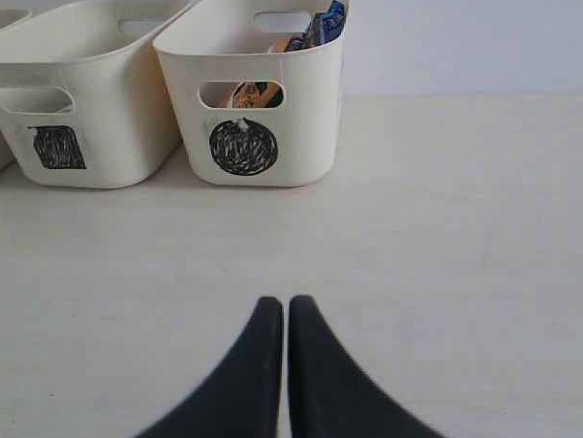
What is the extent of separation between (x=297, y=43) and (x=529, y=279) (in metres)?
0.350

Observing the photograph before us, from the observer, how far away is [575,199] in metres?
0.436

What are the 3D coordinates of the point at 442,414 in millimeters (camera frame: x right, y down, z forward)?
(88, 114, 283)

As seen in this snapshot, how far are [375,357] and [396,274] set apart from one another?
0.263 feet

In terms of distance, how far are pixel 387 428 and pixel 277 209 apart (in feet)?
1.296

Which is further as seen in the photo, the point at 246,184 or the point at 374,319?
the point at 246,184

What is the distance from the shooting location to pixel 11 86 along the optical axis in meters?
0.435

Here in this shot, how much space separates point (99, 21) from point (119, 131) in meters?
0.258

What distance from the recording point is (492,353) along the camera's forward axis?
1.028ft

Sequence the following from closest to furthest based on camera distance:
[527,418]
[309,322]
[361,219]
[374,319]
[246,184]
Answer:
[309,322], [527,418], [374,319], [361,219], [246,184]

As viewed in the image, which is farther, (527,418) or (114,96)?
(114,96)

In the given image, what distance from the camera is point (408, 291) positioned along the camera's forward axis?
361 millimetres

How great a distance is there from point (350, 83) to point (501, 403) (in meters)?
0.474

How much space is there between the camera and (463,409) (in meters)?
0.284

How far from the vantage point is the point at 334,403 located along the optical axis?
72 millimetres

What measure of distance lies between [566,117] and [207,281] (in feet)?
1.545

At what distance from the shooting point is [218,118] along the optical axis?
0.438m

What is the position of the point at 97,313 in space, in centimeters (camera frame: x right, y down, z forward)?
(-14.8, 7.2, 36.6)

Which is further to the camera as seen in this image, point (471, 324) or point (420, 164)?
point (420, 164)

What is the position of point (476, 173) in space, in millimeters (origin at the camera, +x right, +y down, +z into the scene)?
(189, -47, 483)

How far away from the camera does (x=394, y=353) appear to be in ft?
1.043

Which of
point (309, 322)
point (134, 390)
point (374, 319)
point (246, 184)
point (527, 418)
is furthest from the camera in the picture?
point (246, 184)

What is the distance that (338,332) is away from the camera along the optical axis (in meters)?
0.335
